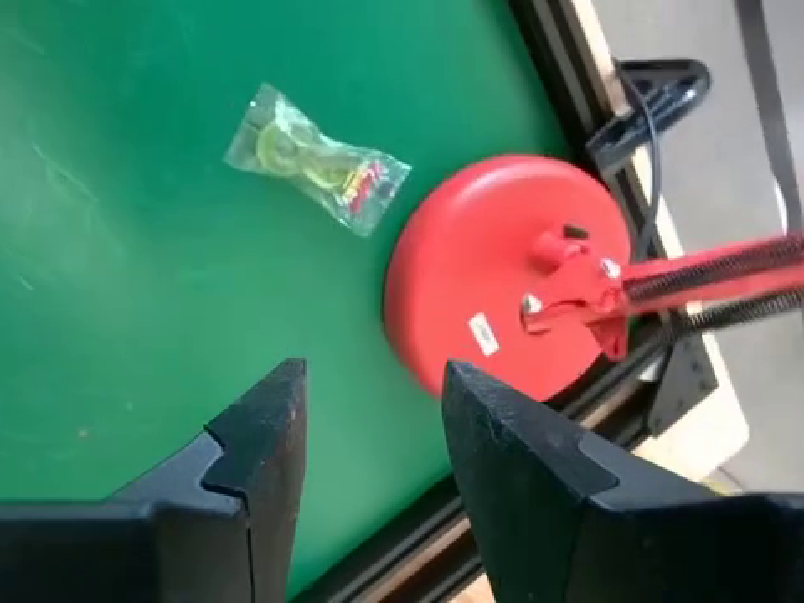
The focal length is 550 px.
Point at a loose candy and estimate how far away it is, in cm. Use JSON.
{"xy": [315, 159], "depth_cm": 25.7}
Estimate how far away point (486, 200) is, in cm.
27.4
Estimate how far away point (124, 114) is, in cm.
23.5
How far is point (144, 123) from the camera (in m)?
0.239
